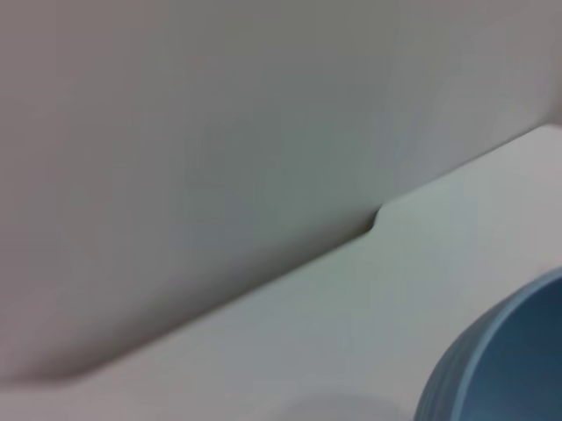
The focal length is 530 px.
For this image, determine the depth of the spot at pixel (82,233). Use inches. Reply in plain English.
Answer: It's about 12.9 inches away.
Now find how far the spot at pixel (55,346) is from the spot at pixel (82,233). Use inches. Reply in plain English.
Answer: That's roughly 3.8 inches.
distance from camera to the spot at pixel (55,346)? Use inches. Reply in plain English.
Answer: The depth is 14.6 inches.
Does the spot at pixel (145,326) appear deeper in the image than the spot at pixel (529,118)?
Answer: no
